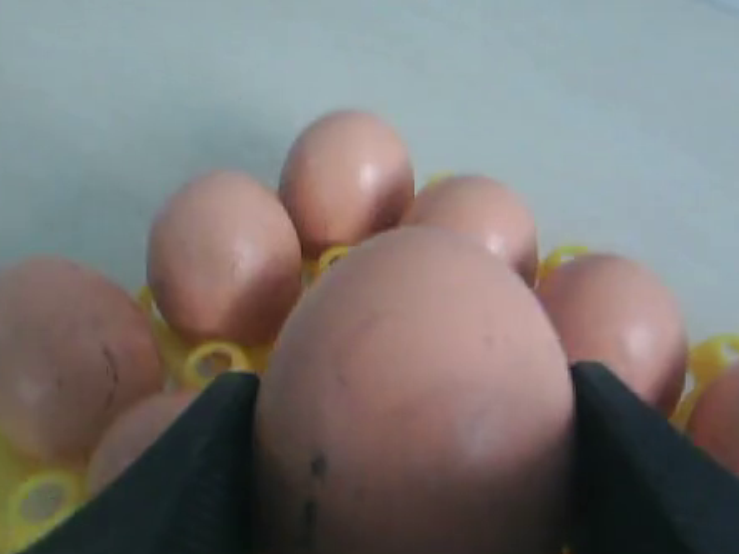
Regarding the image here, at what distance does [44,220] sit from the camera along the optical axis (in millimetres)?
319

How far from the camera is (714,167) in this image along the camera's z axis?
1.068 ft

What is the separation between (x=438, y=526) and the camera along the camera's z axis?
92 millimetres

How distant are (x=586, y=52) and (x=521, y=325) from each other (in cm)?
31.0

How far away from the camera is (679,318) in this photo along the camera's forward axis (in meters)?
0.21

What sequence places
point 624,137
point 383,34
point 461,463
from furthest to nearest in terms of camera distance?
1. point 383,34
2. point 624,137
3. point 461,463

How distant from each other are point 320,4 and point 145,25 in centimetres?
8.8

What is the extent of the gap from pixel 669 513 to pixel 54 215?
28.7 centimetres

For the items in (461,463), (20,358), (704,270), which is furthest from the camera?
(704,270)

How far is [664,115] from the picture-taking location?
0.35m

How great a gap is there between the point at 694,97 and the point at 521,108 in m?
0.08

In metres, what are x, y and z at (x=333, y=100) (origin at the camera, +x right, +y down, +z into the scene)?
(-0.016, -0.079, 0.361)

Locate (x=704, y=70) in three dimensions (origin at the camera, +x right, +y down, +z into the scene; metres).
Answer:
(0.154, -0.095, 0.367)

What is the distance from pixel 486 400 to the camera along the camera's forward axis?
94 mm

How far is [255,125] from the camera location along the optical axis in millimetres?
352

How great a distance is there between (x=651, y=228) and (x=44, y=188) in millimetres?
237

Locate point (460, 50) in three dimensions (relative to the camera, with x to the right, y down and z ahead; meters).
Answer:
(0.043, -0.108, 0.383)

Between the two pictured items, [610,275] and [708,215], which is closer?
[610,275]

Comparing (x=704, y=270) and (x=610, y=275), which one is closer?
(x=610, y=275)

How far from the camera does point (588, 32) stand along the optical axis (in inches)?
15.32

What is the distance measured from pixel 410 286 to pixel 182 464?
0.106 ft

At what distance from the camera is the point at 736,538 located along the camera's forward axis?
0.07 meters
